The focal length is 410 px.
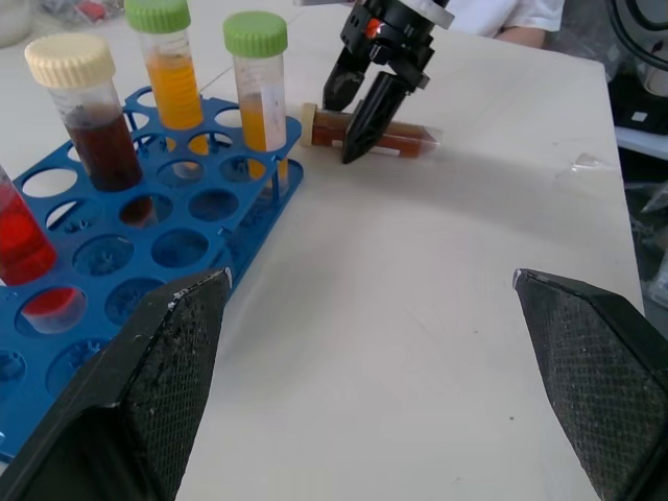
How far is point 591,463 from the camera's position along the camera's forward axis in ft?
0.24

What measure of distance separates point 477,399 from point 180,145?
0.781 feet

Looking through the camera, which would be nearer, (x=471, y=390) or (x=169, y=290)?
(x=169, y=290)

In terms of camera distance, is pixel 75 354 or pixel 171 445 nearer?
pixel 171 445

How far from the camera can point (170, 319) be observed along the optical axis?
0.07 m

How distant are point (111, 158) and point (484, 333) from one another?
0.768ft

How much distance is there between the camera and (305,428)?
19.8 centimetres

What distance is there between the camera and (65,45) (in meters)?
0.19

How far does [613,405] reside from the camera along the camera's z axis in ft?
0.22

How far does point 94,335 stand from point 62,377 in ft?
0.07

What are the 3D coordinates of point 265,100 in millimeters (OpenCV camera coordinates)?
(-41, -92, 248)

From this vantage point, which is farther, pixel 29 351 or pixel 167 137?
pixel 167 137

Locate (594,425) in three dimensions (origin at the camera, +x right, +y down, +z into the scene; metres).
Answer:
(0.045, 0.030, 0.071)

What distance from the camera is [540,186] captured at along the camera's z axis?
348 millimetres

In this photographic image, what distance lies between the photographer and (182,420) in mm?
71

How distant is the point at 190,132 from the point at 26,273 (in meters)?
0.14

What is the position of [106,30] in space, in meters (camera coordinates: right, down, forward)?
(-0.272, -0.266, 0.488)

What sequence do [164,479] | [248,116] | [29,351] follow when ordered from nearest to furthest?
1. [164,479]
2. [29,351]
3. [248,116]

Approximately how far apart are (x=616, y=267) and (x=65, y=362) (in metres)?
0.34

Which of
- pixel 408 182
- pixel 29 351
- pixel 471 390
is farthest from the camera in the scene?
pixel 408 182

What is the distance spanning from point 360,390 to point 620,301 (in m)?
0.16

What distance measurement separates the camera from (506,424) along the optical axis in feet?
0.68

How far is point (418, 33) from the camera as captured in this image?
273mm
